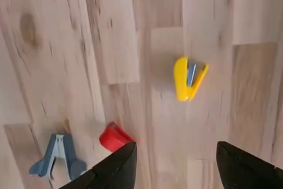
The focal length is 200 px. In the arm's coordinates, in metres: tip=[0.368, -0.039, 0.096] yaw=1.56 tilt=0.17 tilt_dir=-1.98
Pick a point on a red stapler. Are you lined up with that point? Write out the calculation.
Red stapler: at (115, 136)
Going straight down, the gripper lands at: (185, 102)
Gap right in the picture ≈ -0.071 m
Gap up in the picture ≈ -0.035 m
Picture right, in the arm's axes = (cos(yaw), sin(yaw)) = (cos(1.56), sin(1.56)) = (0.011, 1.000)
Picture up, in the arm's axes = (-sin(yaw), cos(yaw)) = (-1.000, 0.011)
Move = gap right * picture right + gap up * picture up = -0.071 * (0.011, 1.000) + (-0.035) * (-1.000, 0.011) = (0.034, -0.071) m
Goal = tip + move = (0.368, -0.039) + (0.034, -0.071) = (0.402, -0.110) m
Distance to move = sqrt(0.034^2 + (-0.071)^2) = 0.079 m
Lined up (within 0.02 m)? 0.079 >= 0.02, so no
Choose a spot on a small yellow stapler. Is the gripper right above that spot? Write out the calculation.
Small yellow stapler: at (189, 78)
Going straight down, the gripper lands at: (185, 102)
Gap right in the picture ≈ 0.003 m
Gap up in the picture ≈ 0.027 m
Picture right, in the arm's axes = (cos(yaw), sin(yaw)) = (cos(1.56), sin(1.56)) = (0.011, 1.000)
Picture up, in the arm's axes = (-sin(yaw), cos(yaw)) = (-1.000, 0.011)
Move = gap right * picture right + gap up * picture up = 0.003 * (0.011, 1.000) + 0.027 * (-1.000, 0.011) = (-0.027, 0.003) m
Goal = tip + move = (0.368, -0.039) + (-0.027, 0.003) = (0.341, -0.036) m
Distance to move = sqrt((-0.027)^2 + 0.003^2) = 0.027 m
Lined up (within 0.02 m)? 0.027 >= 0.02, so no
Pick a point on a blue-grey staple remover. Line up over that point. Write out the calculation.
Blue-grey staple remover: at (70, 151)
Going straight down, the gripper lands at: (185, 102)
Gap right in the picture ≈ -0.130 m
Gap up in the picture ≈ -0.061 m
Picture right, in the arm's axes = (cos(yaw), sin(yaw)) = (cos(1.56), sin(1.56)) = (0.011, 1.000)
Picture up, in the arm's axes = (-sin(yaw), cos(yaw)) = (-1.000, 0.011)
Move = gap right * picture right + gap up * picture up = -0.130 * (0.011, 1.000) + (-0.061) * (-1.000, 0.011) = (0.060, -0.131) m
Goal = tip + move = (0.368, -0.039) + (0.060, -0.131) = (0.428, -0.170) m
Distance to move = sqrt(0.060^2 + (-0.131)^2) = 0.144 m
Lined up before moving (within 0.02 m)? 0.144 >= 0.02, so no
